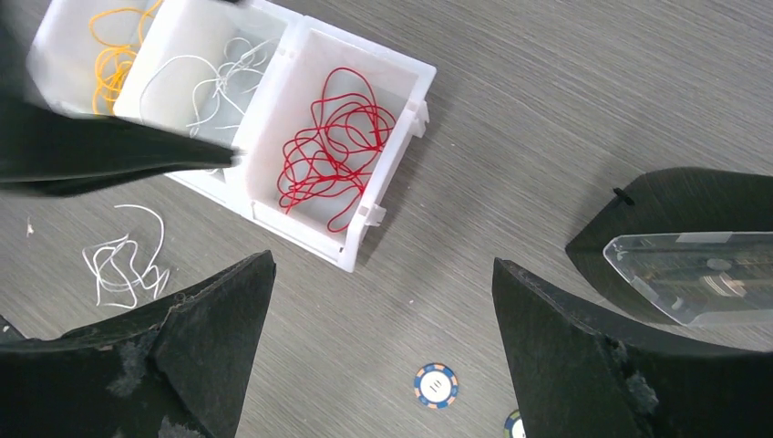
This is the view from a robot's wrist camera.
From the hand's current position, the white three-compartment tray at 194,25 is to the left.
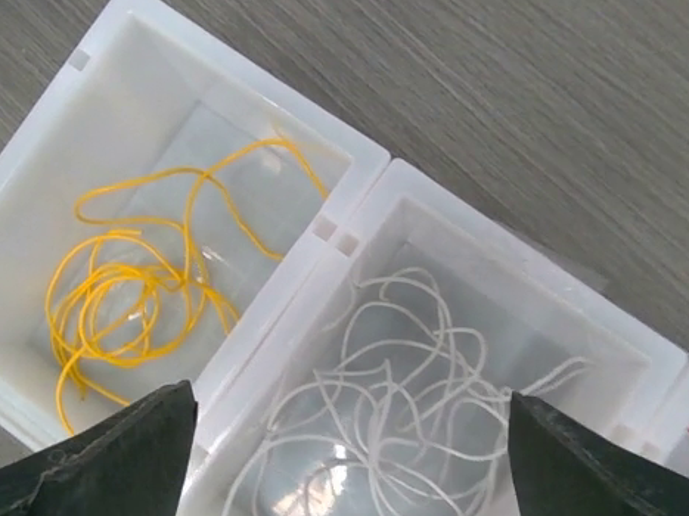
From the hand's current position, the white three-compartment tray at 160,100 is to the left.
